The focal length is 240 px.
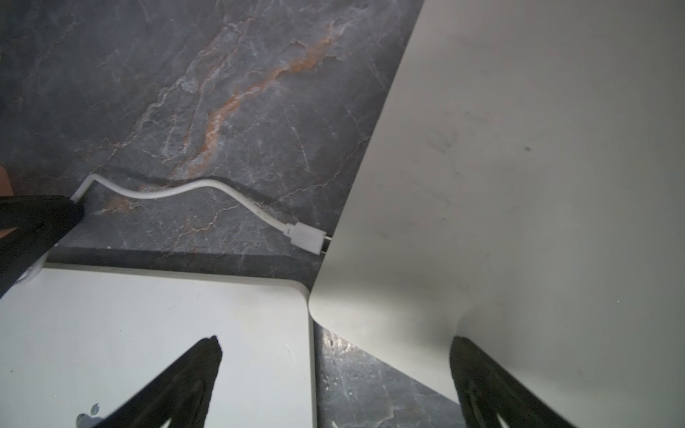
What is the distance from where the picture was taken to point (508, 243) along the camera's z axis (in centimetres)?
9.2

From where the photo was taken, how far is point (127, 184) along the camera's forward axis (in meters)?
0.144

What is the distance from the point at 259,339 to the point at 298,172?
0.082 metres

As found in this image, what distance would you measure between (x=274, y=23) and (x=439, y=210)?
111 mm

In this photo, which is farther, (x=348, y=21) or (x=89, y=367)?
(x=89, y=367)

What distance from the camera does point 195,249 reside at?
5.50 inches

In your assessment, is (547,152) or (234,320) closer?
(547,152)

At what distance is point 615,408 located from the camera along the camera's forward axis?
3.60 inches

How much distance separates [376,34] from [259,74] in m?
0.058

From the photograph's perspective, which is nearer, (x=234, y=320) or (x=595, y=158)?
(x=595, y=158)

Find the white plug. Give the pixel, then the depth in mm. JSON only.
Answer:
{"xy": [305, 237], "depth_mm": 115}

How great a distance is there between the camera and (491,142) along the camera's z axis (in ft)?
0.295

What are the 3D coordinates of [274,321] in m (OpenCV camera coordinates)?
(-0.031, 0.050, 0.119)

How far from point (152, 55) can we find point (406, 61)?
0.135 metres

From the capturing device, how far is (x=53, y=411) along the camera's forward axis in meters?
0.163

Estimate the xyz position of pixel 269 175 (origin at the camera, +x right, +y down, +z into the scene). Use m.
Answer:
(-0.035, -0.018, 0.124)

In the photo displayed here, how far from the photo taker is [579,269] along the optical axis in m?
0.088

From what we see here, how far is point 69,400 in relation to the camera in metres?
0.158

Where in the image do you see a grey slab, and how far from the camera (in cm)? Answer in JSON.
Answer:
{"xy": [519, 184], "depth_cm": 8.9}
